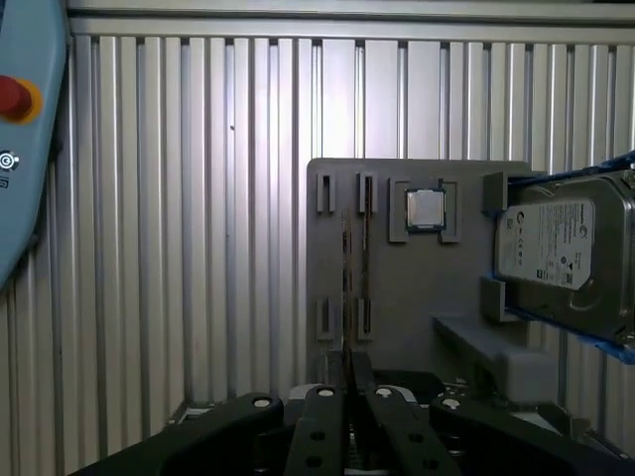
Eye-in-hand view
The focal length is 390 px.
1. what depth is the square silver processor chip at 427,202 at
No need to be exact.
Roughly 34 centimeters.
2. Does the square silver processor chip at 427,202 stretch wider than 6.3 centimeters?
Nope.
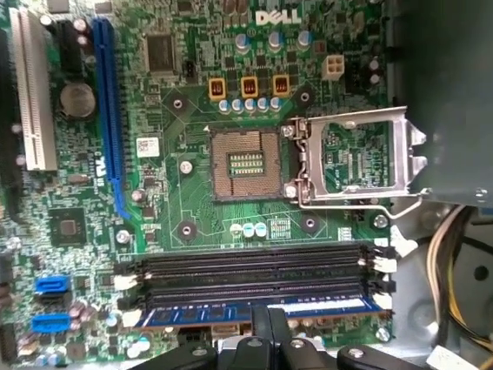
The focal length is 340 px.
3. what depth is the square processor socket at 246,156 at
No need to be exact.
Roughly 20 centimeters.
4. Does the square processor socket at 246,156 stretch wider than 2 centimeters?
Yep.
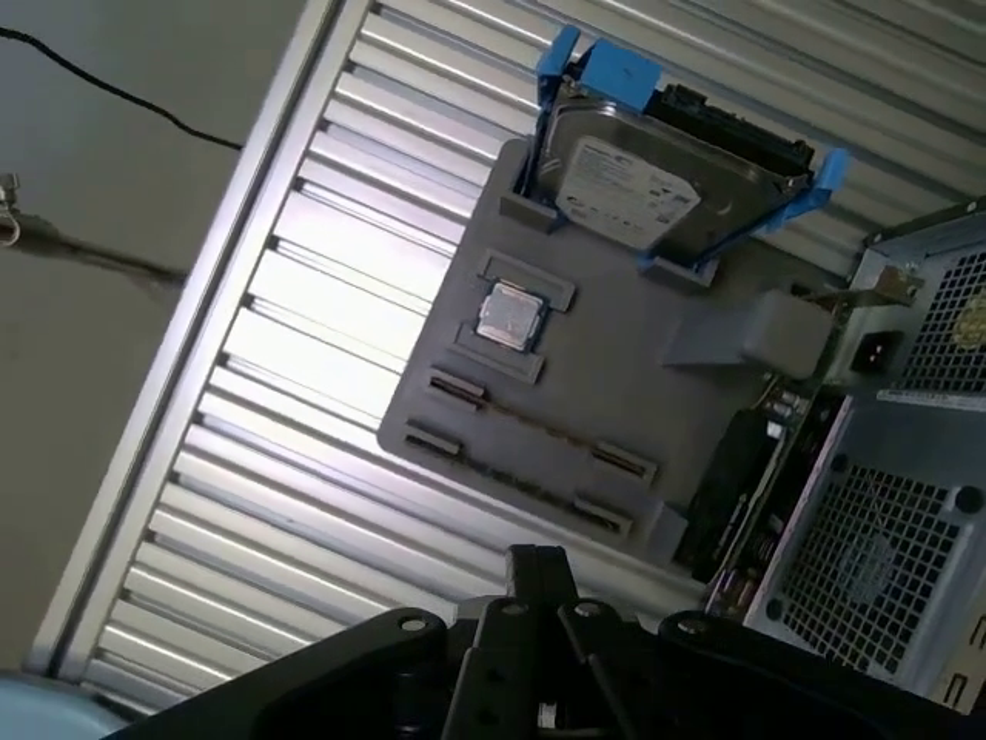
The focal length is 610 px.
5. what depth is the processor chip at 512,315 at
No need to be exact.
Roughly 36 centimeters.
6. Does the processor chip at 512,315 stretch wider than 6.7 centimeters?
Nope.
